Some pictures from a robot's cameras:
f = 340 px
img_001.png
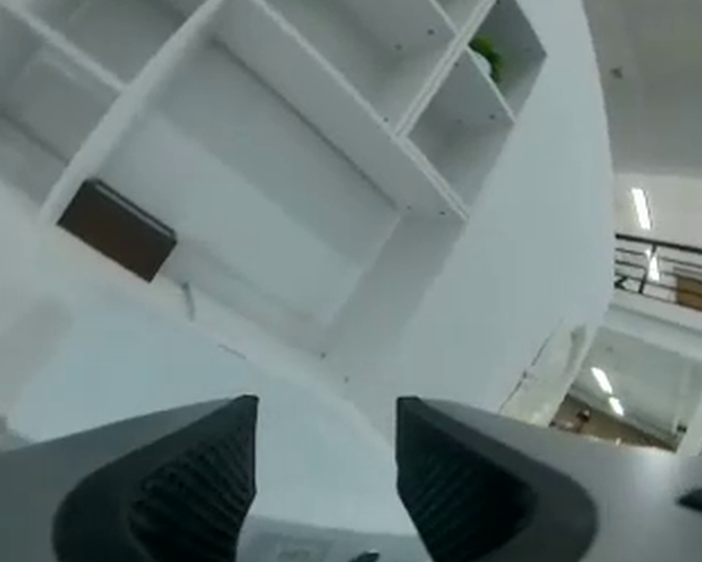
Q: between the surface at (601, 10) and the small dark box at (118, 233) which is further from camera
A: surface at (601, 10)
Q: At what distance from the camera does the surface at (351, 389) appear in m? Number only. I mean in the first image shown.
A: 0.781
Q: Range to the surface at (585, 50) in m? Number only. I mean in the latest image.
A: 1.356
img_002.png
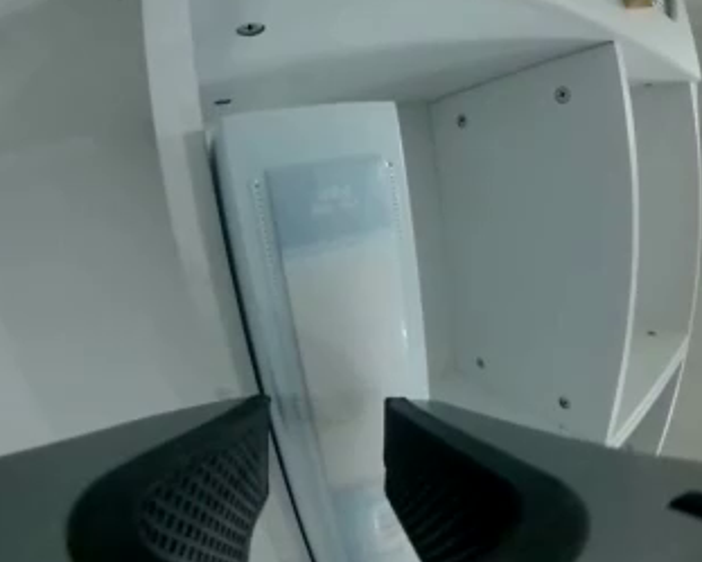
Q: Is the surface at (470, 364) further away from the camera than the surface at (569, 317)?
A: Yes
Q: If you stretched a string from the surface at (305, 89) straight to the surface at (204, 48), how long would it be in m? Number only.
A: 0.129
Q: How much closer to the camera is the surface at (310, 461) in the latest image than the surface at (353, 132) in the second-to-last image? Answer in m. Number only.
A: 0.578
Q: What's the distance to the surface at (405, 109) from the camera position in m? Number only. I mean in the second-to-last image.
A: 0.629
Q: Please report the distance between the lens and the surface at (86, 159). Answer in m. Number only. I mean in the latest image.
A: 0.247
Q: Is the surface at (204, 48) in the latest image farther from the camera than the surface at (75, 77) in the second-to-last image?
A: No
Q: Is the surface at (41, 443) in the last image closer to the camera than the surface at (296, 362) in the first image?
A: Yes
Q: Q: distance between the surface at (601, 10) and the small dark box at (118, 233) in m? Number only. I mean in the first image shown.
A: 4.746
